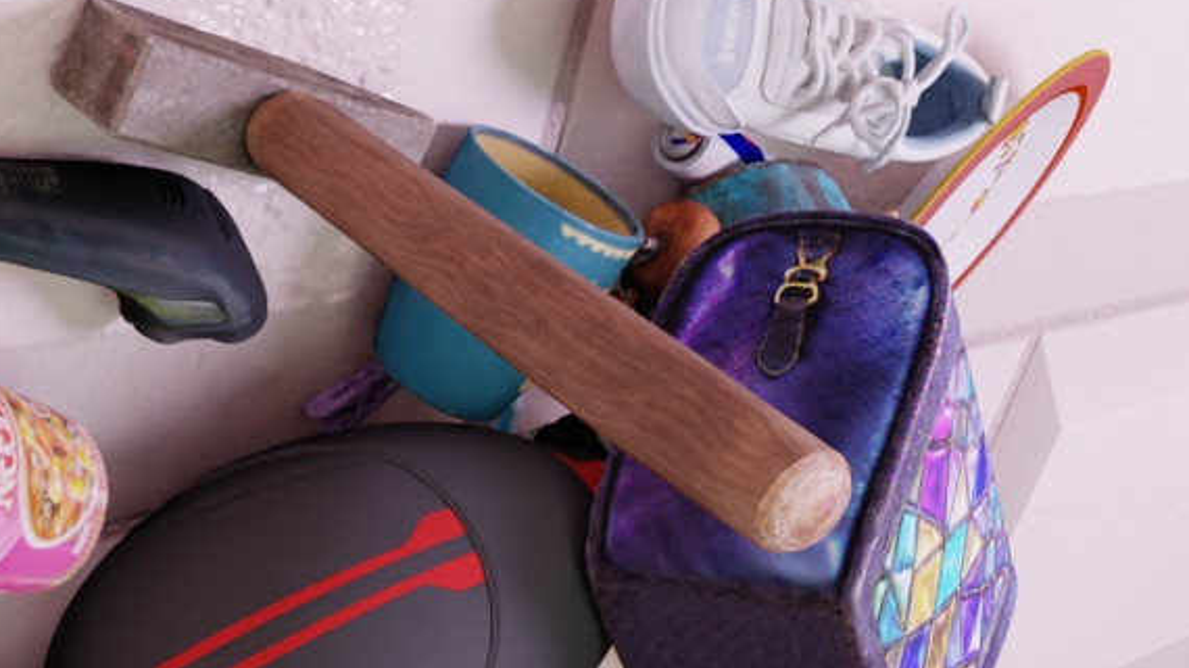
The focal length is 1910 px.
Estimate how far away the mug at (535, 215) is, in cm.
81.6
